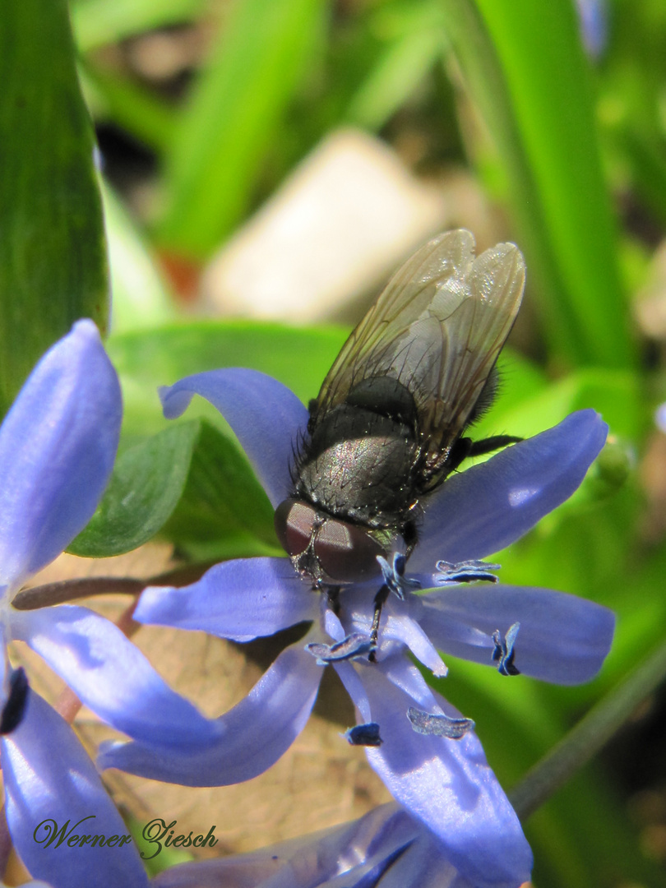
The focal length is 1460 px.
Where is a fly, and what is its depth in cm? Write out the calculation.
Location: (400, 413)
Endpoints: (314, 585), (499, 243)
Apparent size = √((499 − 314)² + (585 − 243)²) = 389 px
True size ≈ 1.0 cm
Distance = focal length × true size ÷ apparent size = 1460 × 1.0 ÷ 389 = 3.8 cm
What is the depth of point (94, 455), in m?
0.031
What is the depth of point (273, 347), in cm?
4.8
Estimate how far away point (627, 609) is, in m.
0.051
